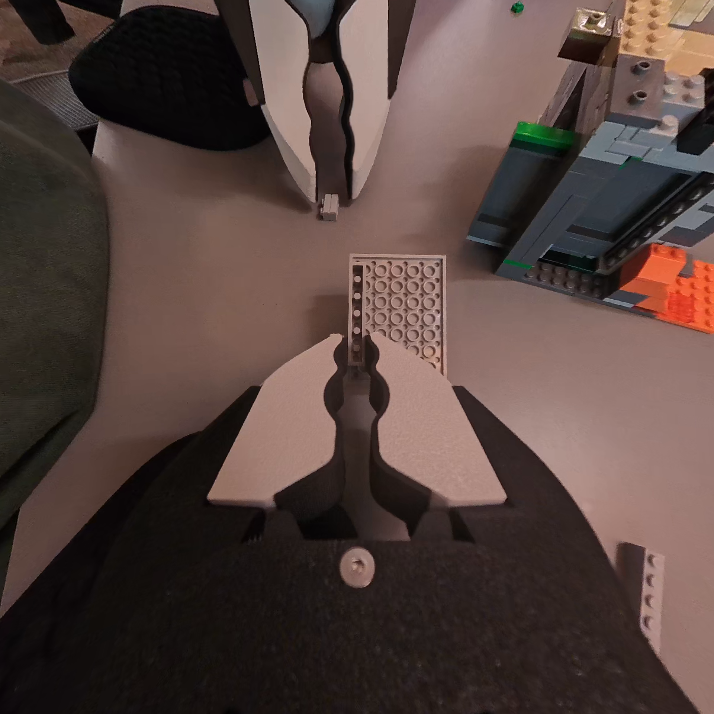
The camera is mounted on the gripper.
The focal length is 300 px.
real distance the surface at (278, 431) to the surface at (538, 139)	16.0 centimeters.
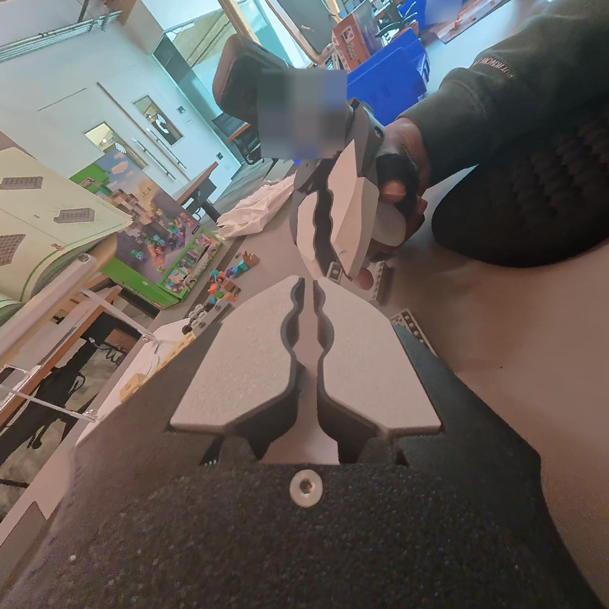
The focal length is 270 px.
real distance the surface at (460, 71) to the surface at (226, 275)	40.2 centimeters.
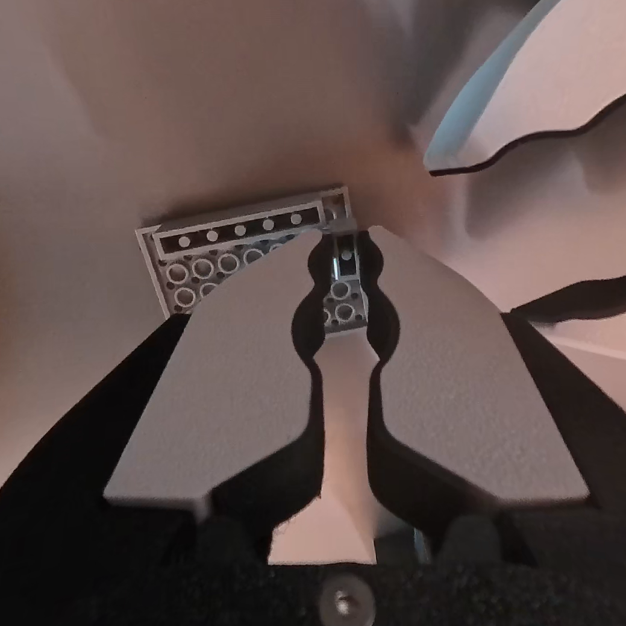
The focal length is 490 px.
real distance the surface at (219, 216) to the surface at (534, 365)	9.7 centimeters.
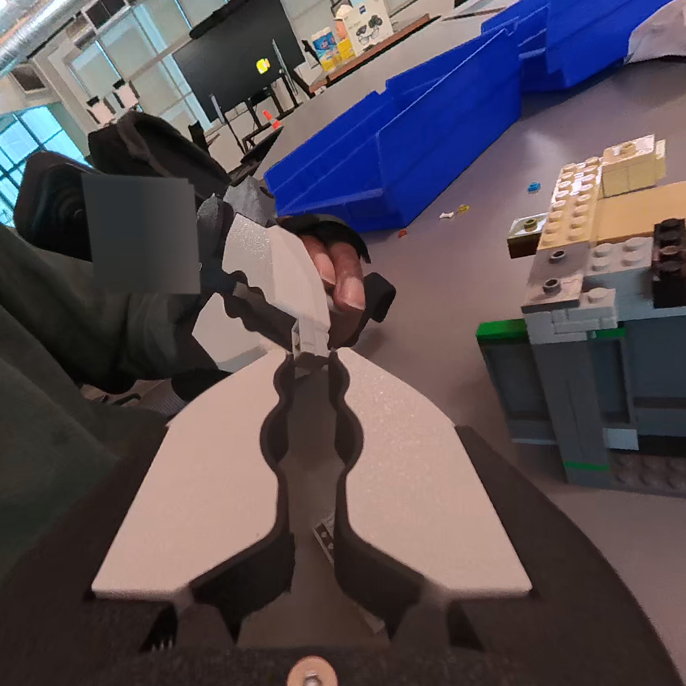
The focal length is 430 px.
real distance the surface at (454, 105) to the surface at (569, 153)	13.6 centimeters.
